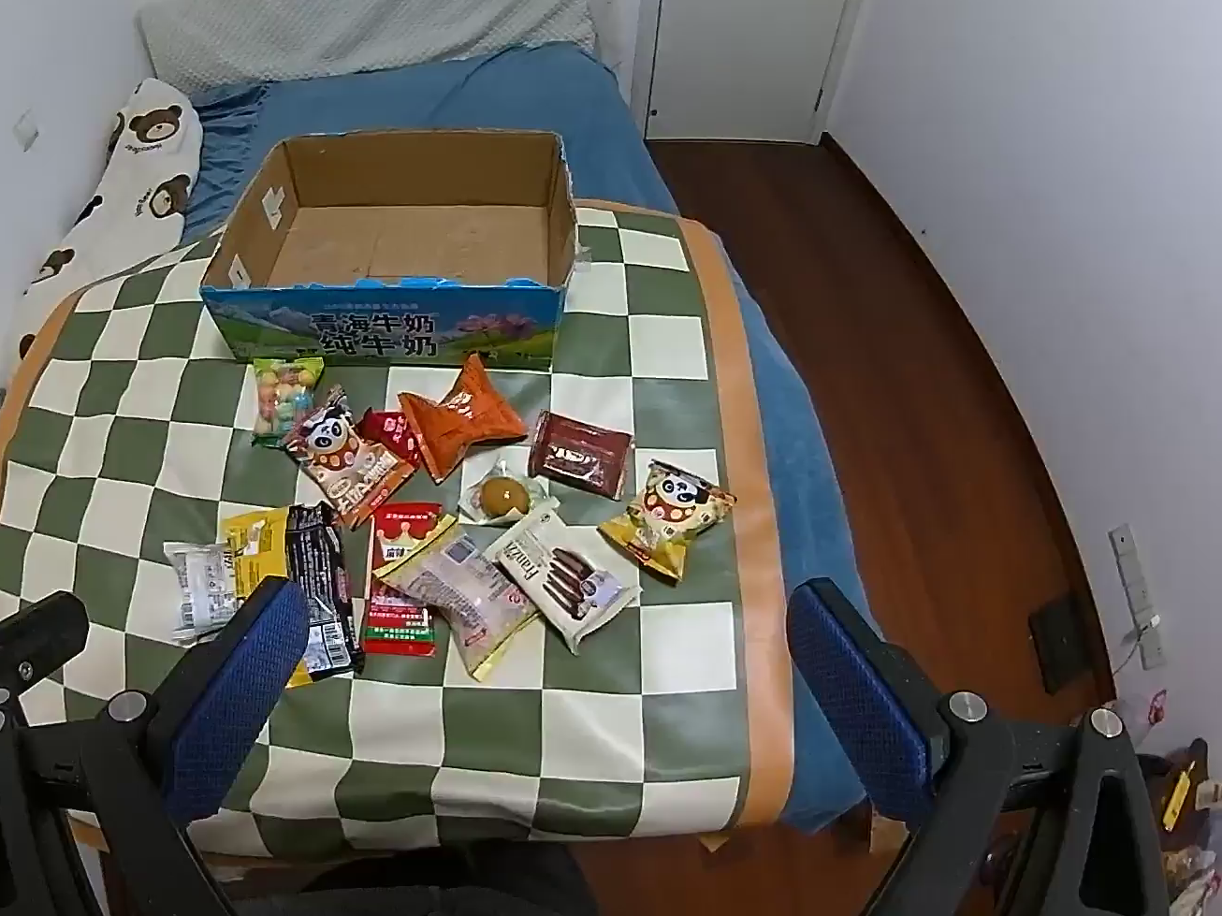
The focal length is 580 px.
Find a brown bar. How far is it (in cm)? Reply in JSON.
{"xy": [578, 454], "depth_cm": 52.3}
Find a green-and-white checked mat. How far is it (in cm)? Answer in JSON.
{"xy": [110, 390], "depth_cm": 51.1}
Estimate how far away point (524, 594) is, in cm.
46.1
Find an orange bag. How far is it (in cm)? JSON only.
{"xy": [463, 415], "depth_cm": 50.6}
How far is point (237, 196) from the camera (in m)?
1.203
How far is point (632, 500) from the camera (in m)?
0.510
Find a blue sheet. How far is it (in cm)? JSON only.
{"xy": [383, 96], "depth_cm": 138.0}
